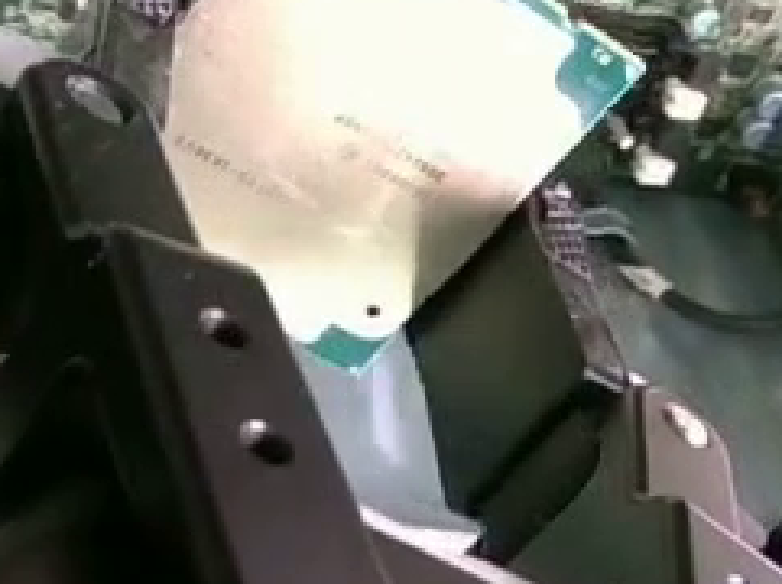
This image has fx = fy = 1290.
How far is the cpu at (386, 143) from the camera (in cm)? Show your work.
Real span ≈ 4.6 cm
Endpoints: (185, 3), (502, 223)
Span in the image = √((502 - 185)² + (223 - 3)²) = 386 px
Distance from the camera = focal length · real span / span in the image = 1290 · 4.6 / 386 = 15.4 cm
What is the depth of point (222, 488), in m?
0.078
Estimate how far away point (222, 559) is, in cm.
7.3
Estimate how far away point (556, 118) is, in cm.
14.6
